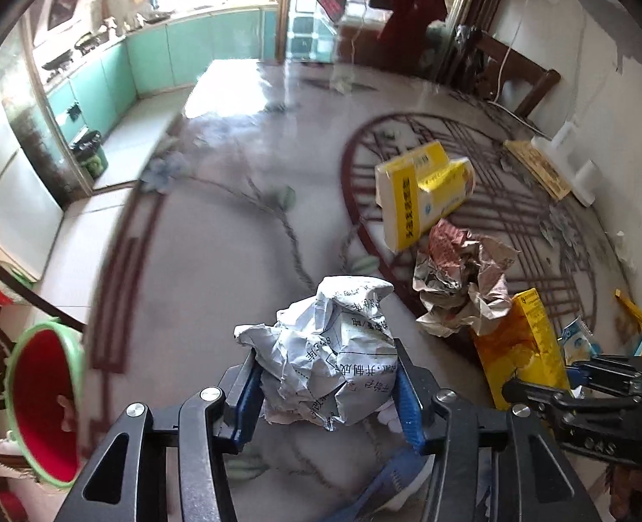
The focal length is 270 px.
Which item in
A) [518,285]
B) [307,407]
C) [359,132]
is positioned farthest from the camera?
[359,132]

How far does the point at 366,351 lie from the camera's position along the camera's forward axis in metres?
0.096

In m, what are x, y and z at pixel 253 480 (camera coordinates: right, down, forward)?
(-0.044, 0.139, 0.123)

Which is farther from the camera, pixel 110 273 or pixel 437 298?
pixel 110 273

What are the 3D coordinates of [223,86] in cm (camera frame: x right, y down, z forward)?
(-16.7, -30.1, 36.2)

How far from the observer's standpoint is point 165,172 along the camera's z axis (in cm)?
24.6

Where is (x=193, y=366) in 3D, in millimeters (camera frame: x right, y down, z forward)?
(-88, 71, 157)

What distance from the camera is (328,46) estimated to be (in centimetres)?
80.4

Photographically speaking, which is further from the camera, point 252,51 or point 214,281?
point 252,51

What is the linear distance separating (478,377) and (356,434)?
108 millimetres

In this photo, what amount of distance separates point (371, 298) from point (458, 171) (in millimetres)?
206

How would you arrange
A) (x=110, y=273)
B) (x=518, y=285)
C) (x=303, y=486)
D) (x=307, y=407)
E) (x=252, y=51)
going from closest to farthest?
(x=307, y=407) → (x=303, y=486) → (x=110, y=273) → (x=518, y=285) → (x=252, y=51)

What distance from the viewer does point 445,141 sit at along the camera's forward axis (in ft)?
1.104

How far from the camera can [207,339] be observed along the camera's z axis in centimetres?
16.8

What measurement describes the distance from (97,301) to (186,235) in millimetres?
104

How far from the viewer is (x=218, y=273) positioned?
7.65 inches

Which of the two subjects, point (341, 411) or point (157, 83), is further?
point (157, 83)

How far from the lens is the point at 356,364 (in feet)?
0.304

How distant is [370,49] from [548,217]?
889mm

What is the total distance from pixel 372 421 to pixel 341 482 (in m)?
0.049

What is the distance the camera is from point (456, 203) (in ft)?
0.807

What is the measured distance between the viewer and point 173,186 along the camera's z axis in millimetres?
237

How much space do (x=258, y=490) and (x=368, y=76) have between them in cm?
62.6
